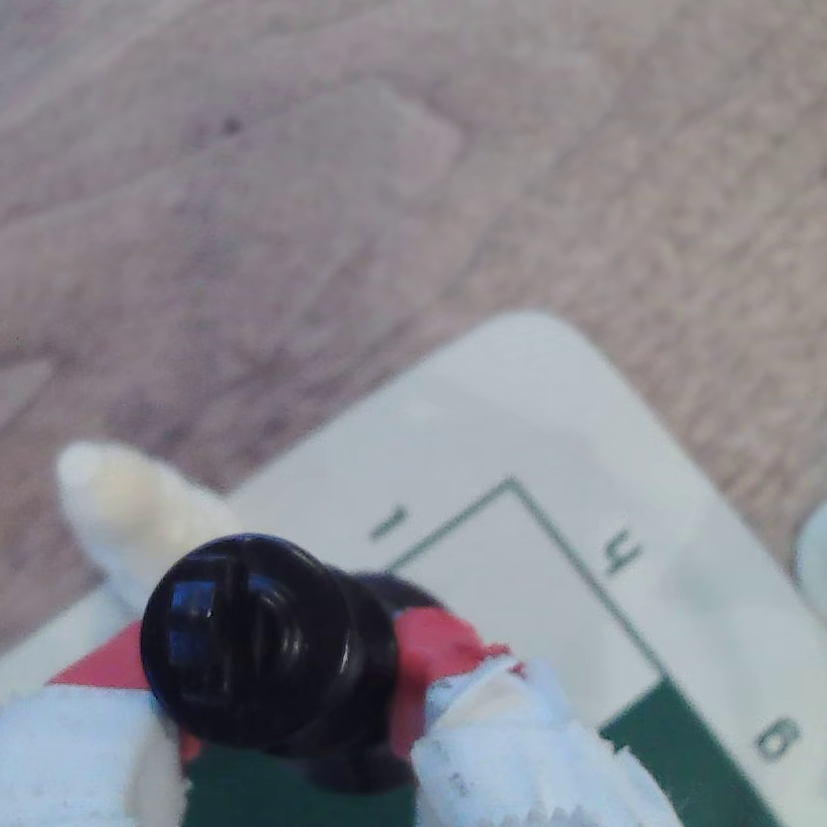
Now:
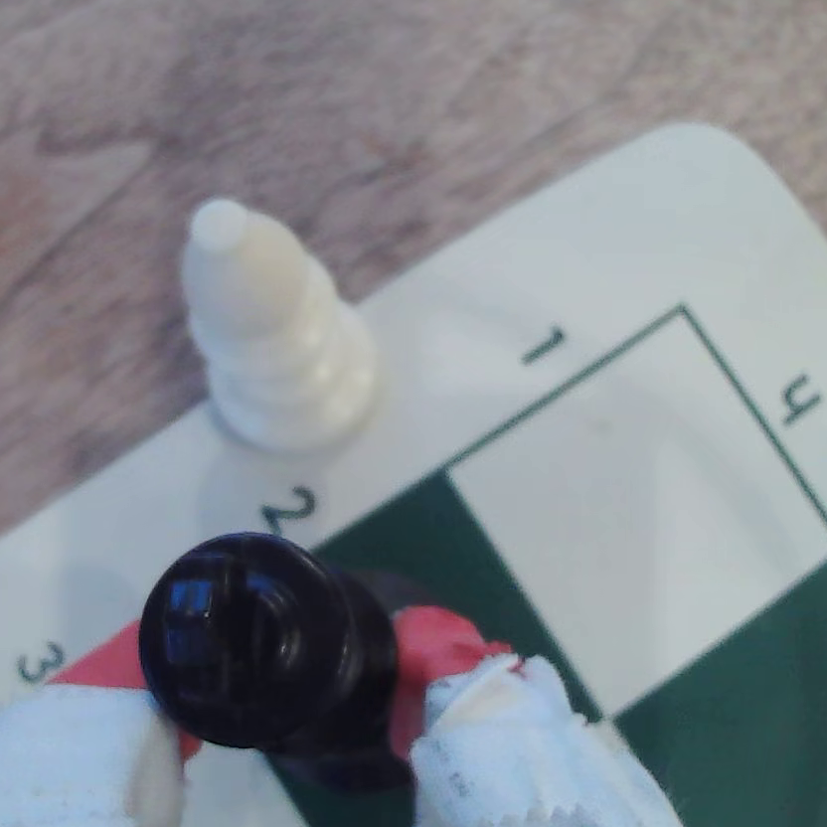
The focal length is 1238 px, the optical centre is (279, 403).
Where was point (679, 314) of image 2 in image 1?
[508, 488]
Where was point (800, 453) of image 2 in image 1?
[623, 599]
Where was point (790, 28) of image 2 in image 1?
[619, 208]
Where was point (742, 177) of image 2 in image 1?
[567, 356]
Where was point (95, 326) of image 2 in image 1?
[15, 520]
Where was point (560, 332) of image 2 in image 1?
[402, 510]
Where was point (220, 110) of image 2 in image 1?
[112, 327]
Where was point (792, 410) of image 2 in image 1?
[614, 562]
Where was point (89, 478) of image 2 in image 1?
[16, 649]
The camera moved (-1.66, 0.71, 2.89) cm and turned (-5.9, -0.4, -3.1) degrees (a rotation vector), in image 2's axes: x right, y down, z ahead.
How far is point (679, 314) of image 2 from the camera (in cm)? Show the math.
Same point in image 1: (508, 488)
Lens distortion: too large to triangulate
Depth ≈ 15.1 cm
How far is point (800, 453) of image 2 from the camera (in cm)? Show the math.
Same point in image 1: (623, 599)
Lens distortion: too large to triangulate
Depth ≈ 14.3 cm
